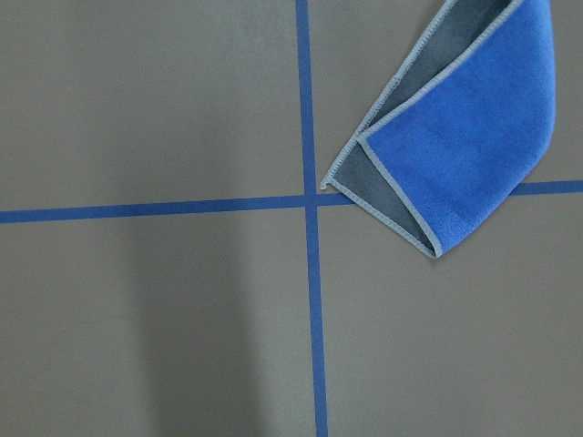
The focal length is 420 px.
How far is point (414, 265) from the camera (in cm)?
35.4
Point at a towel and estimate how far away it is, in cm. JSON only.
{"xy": [458, 127], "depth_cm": 34.3}
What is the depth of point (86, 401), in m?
0.361
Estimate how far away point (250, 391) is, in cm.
35.8
